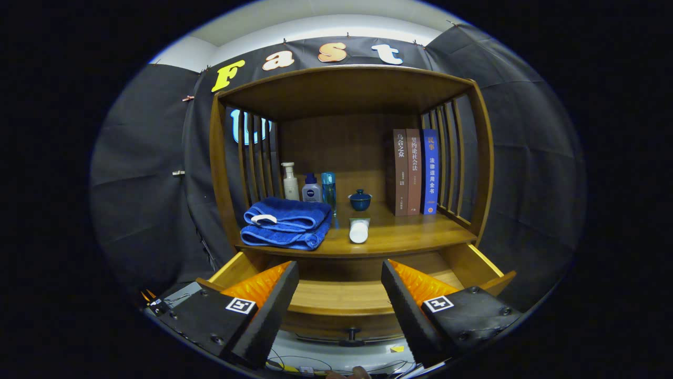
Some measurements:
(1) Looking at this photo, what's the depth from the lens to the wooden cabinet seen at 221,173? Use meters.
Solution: 0.277
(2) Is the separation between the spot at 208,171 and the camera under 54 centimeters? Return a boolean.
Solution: False
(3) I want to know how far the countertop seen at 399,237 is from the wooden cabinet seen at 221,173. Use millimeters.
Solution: 393
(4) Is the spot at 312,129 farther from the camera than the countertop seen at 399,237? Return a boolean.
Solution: True
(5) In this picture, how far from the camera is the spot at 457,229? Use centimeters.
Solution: 32.0
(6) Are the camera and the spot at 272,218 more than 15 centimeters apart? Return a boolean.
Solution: True
